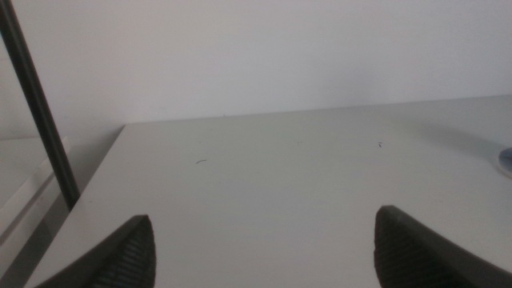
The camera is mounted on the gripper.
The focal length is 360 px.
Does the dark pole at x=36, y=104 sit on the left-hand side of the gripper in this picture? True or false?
true

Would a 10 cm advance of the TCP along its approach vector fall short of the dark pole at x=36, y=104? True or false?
true

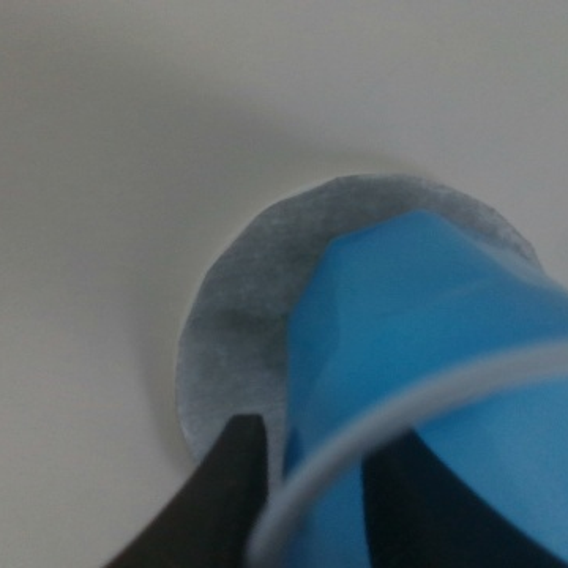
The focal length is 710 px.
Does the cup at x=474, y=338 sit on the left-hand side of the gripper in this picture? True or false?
false

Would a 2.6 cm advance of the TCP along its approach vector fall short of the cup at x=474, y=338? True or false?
true

